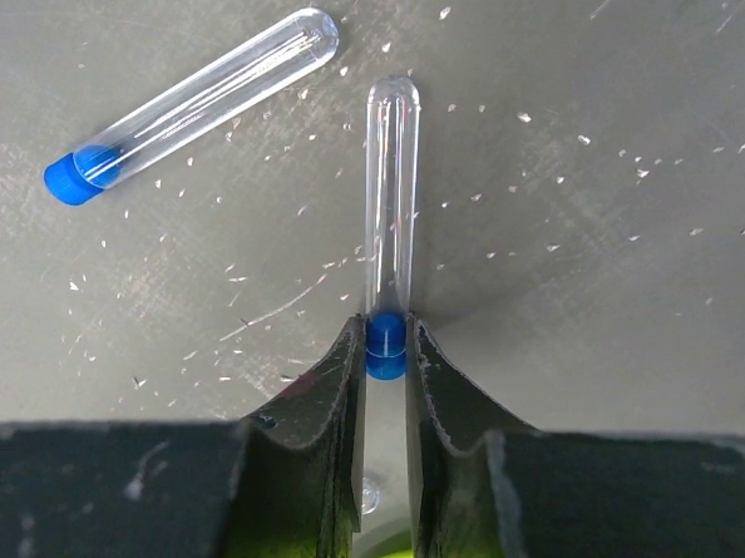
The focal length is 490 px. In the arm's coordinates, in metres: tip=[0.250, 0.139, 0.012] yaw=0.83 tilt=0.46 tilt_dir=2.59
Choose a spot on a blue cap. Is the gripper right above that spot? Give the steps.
Blue cap: pixel (385, 360)
Spot straight below the gripper: (389, 323)
Offset right in the picture ≈ 0.000 m
Offset up in the picture ≈ -0.006 m
Picture right, in the arm's axes = (cos(yaw), sin(yaw)) = (cos(0.83), sin(0.83)) = (0.675, 0.738)
Picture up, in the arm's axes = (-sin(yaw), cos(yaw)) = (-0.738, 0.675)
Move = offset right × picture right + offset up × picture up = 0.000 × (0.675, 0.738) + (-0.006) × (-0.738, 0.675) = (0.004, -0.004) m
Target = tip + move = (0.250, 0.139) + (0.004, -0.004) = (0.254, 0.135) m
Distance to move = √(0.004² + (-0.004)²) = 0.006 m
Lined up (within 0.02 m)? 0.006 < 0.02, so yes
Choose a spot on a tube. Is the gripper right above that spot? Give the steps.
Tube: pixel (299, 44)
Spot straight below the gripper: (389, 323)
Offset right in the picture ≈ -0.021 m
Offset up in the picture ≈ 0.078 m
Picture right, in the arm's axes = (cos(yaw), sin(yaw)) = (cos(0.83), sin(0.83)) = (0.675, 0.738)
Picture up, in the arm's axes = (-sin(yaw), cos(yaw)) = (-0.738, 0.675)
Move = offset right × picture right + offset up × picture up = -0.021 × (0.675, 0.738) + 0.078 × (-0.738, 0.675) = (-0.072, 0.037) m
Target = tip + move = (0.250, 0.139) + (-0.072, 0.037) = (0.178, 0.176) m
Distance to move = √((-0.072)² + 0.037²) = 0.081 m
Lined up (within 0.02 m)? 0.081 ≥ 0.02, so no
